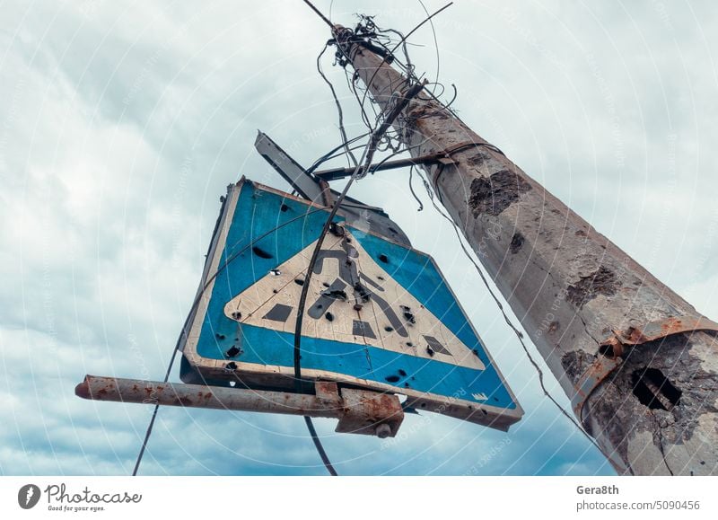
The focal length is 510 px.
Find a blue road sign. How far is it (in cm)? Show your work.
Pixel: (343, 312)
Edges: (208, 263), (520, 409)
Size in pixels = √((520 - 208)² + (409 - 263)²) = 344 px
Real size ≈ 82.6 cm
Depth = focal length × real size / size in pixels = 510 × 82.6 / 344 = 122.5 cm
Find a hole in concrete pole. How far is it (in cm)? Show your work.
Pixel: (654, 389)
Edges: (633, 374), (676, 404)
Size in pixels = √((676 - 633)² + (404 - 374)²) = 52 px
Real size ≈ 7.8 cm
Depth = focal length × real size / size in pixels = 510 × 7.8 / 52 = 76.5 cm
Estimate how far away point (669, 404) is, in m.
0.73
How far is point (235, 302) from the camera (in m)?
1.11
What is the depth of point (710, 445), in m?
0.66
